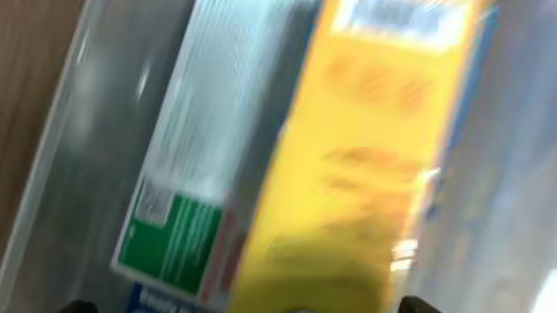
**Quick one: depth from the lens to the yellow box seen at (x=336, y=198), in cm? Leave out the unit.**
11.3

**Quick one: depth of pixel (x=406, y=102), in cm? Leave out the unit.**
11.4

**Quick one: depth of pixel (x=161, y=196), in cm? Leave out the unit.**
15.2

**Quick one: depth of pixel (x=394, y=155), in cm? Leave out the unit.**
11.2

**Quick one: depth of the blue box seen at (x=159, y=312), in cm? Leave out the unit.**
17.3

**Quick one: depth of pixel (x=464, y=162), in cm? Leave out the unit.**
19.1

